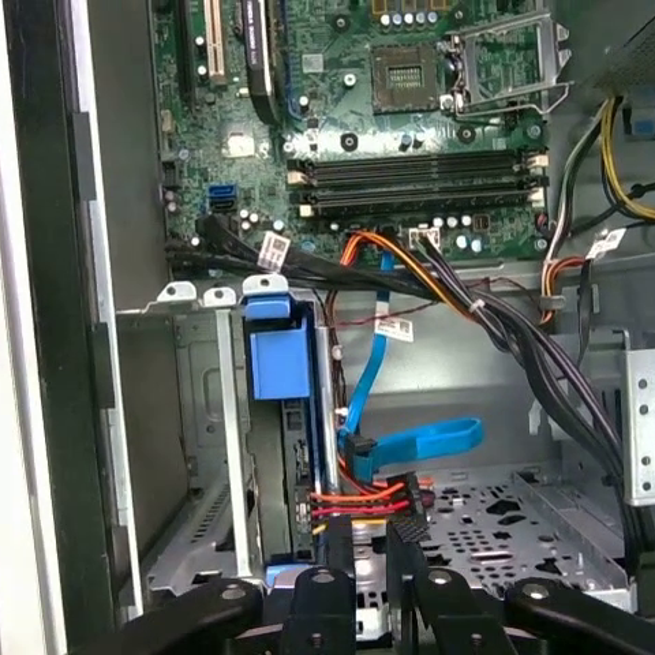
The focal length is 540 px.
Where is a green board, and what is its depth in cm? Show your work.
Pixel: (217, 142)
Endpoints: (160, 131), (543, 131)
Span in the image = 543 - 160 = 383 px
Physical span: about 24.4 cm
Distance = focal length * physical span / span in the image = 540 * 24.4 / 383 = 34.4 cm
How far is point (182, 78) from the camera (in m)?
0.339
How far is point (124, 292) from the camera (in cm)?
24.2
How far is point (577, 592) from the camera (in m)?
0.108
